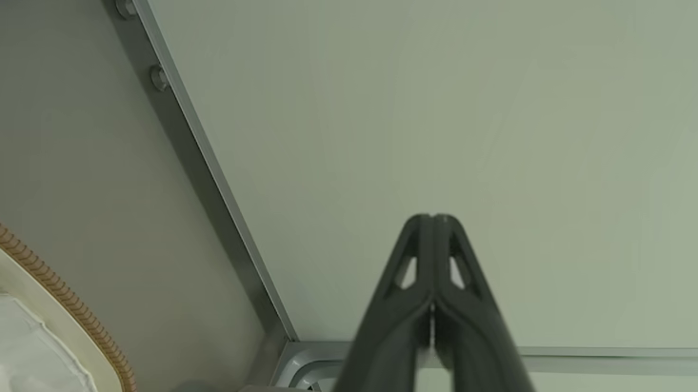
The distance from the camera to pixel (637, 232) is 0.600 meters.
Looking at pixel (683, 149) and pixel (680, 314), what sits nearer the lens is pixel (683, 149).
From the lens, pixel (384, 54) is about 0.566 meters away.
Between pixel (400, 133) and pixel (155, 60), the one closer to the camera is pixel (400, 133).
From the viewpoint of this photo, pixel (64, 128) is 0.585 meters away.
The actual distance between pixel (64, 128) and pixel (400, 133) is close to 0.400 meters.
